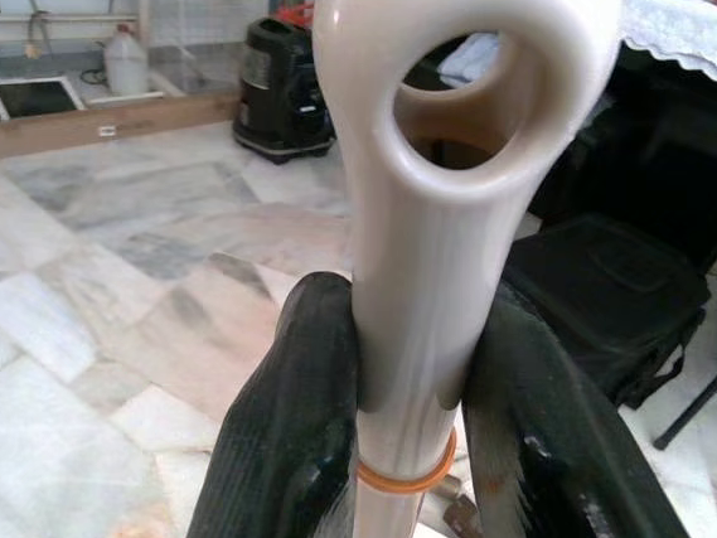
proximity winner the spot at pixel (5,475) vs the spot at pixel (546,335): spot at pixel (546,335)
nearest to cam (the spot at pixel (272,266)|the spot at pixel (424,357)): spot at pixel (424,357)
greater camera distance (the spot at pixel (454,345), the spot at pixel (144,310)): spot at pixel (144,310)
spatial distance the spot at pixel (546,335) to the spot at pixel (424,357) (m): 0.02
